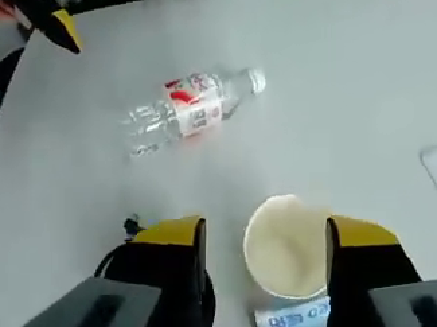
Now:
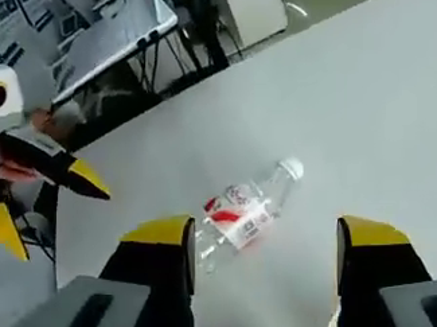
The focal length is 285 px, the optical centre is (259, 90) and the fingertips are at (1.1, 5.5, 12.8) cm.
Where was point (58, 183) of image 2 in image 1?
[34, 26]
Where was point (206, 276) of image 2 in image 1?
[142, 153]
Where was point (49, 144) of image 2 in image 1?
out of view
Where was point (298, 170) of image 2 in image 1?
[259, 84]
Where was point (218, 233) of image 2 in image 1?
[171, 111]
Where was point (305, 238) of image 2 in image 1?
[248, 148]
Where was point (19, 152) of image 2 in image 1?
out of view
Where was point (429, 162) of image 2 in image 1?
[376, 126]
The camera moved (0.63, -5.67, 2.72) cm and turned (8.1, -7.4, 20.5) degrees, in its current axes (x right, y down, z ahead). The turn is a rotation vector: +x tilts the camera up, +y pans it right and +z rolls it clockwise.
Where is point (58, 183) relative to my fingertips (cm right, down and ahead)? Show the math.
Same point in image 1: (34, 26)
Lens distortion: too large to triangulate
Depth ~ 21.5 cm
Right of the camera ~ -19.7 cm
Down from the camera ~ 9.1 cm
Offset = (right, down, depth) - fingertips = (-19.7, 9.1, 21.5) - (1.1, 5.5, 12.8) = (-20.8, 3.6, 8.7) cm
Is that point where the fingertips would close? no
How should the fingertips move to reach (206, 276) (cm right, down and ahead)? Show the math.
Same point in image 1: (142, 153)
Lens distortion: too large to triangulate
Depth ~ 25.6 cm
Right of the camera ~ -5.8 cm
Down from the camera ~ 20.2 cm
Offset = (right, down, depth) - fingertips = (-5.8, 20.2, 25.6) - (1.1, 5.5, 12.8) = (-6.9, 14.7, 12.8) cm
Is that point where the fingertips would close? no
